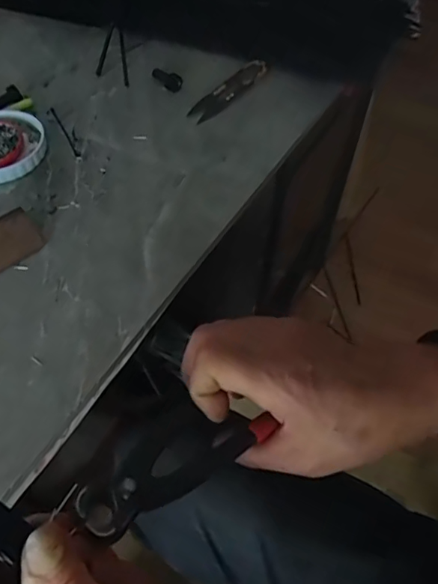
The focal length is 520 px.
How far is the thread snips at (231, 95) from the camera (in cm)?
54.0
